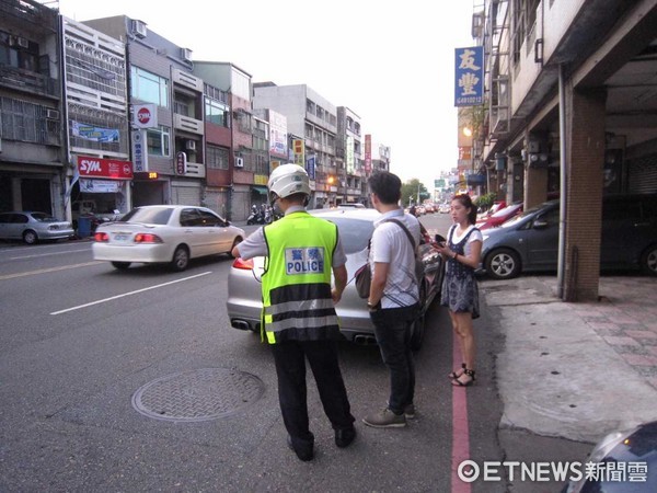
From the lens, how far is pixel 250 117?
44.6m

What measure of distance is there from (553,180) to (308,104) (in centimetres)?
4681

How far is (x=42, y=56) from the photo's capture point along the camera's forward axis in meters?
25.0

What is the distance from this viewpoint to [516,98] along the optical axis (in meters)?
11.9

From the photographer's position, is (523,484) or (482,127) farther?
(482,127)

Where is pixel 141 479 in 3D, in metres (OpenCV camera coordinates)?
(-1.10, 1.37, 2.79)

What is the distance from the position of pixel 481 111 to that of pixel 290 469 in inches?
887

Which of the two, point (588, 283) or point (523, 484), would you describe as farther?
point (588, 283)

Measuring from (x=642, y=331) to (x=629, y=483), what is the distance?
4724 mm

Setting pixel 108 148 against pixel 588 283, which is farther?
pixel 108 148

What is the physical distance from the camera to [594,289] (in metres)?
7.25

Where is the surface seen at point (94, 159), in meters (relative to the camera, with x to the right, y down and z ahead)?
(-13.06, -4.86, 26.53)

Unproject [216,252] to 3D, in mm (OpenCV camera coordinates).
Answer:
(-2894, 155, 12250)

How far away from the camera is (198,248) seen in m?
11.5

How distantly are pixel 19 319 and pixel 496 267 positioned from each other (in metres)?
8.23

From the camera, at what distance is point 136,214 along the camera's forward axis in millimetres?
10828

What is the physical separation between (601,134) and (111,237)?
371 inches

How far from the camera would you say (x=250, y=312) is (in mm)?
4891

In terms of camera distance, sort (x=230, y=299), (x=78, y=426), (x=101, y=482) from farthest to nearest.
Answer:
(x=230, y=299)
(x=78, y=426)
(x=101, y=482)

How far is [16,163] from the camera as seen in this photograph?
74.3 ft

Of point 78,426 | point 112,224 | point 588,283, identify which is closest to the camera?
point 78,426

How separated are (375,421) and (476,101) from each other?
14.7 m

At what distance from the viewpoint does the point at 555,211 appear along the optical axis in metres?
9.50
